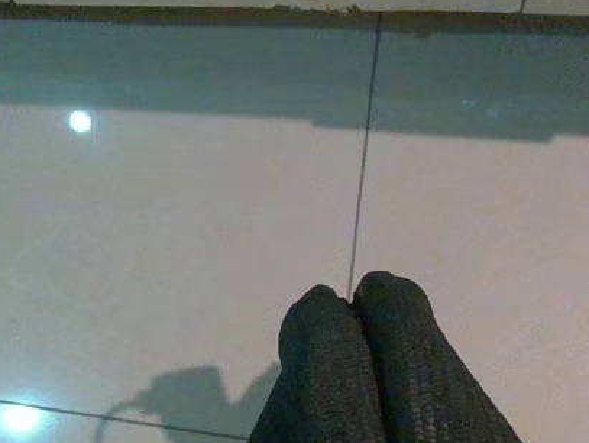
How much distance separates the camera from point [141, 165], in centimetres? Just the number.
72.4
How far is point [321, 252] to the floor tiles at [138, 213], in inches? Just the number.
9.0
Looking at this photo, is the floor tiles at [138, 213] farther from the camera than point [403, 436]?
yes
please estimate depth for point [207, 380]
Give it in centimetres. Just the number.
64.3
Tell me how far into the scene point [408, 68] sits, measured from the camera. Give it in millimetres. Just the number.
687
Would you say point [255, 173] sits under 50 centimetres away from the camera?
no
